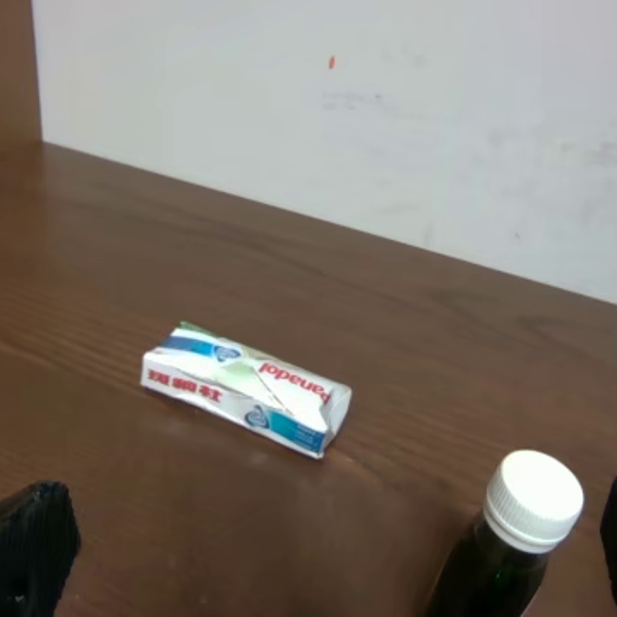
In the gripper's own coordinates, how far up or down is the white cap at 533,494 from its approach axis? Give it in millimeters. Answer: 63 mm down
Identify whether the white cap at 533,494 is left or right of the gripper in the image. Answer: right
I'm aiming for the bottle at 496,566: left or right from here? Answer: right
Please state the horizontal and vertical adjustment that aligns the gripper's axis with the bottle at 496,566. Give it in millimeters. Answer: 59 mm right, 91 mm down
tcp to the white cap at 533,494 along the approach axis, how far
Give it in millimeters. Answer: 67 mm
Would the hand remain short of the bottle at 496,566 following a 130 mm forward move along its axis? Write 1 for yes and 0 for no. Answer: 0
